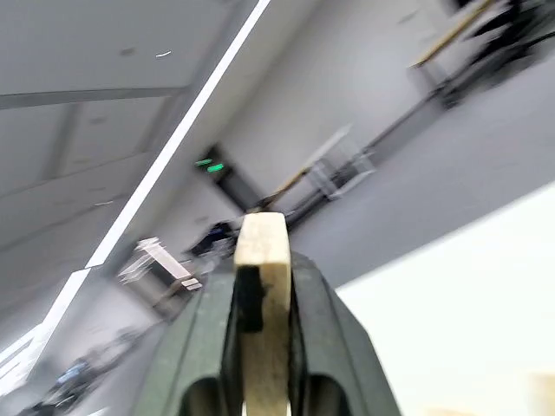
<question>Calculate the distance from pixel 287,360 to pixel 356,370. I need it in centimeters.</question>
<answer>Roughly 2.1 centimeters in a straight line.</answer>
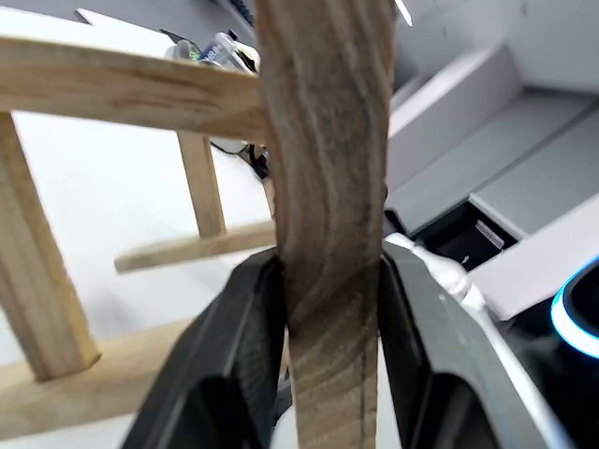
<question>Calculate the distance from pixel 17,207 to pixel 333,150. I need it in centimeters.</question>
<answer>Roughly 10.9 centimeters in a straight line.</answer>
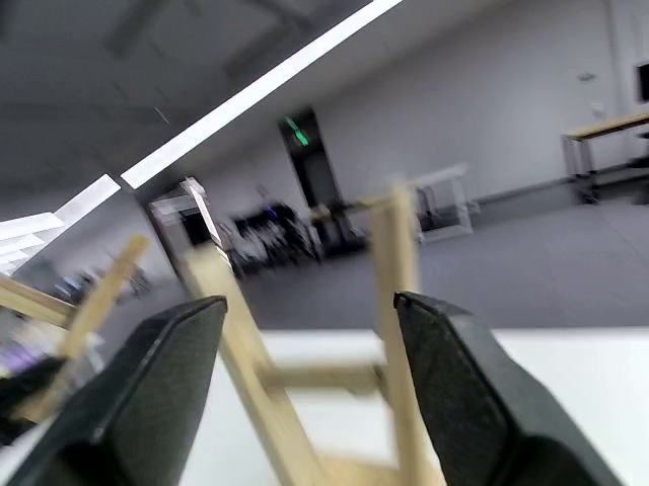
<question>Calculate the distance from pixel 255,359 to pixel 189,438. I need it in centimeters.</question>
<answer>Roughly 13.9 centimeters in a straight line.</answer>
